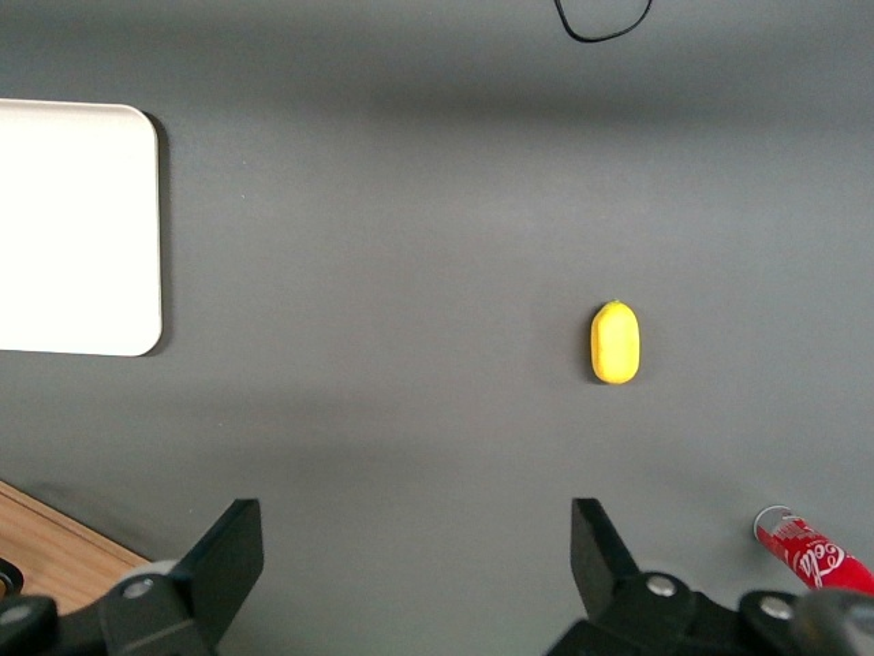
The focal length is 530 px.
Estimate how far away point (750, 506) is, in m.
0.608
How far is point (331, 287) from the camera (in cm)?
57.6
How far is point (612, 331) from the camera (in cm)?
53.3
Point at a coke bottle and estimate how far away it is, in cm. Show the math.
Position in the image: (809, 552)
Edge pixels: (799, 577), (828, 537)
Apparent span = sqrt((828 - 799)^2 + (577 - 537)^2) = 49 px
True span ≈ 5.1 cm
Distance from the camera = focal length * true span / apparent span = 530 * 5.1 / 49 = 55.2 cm
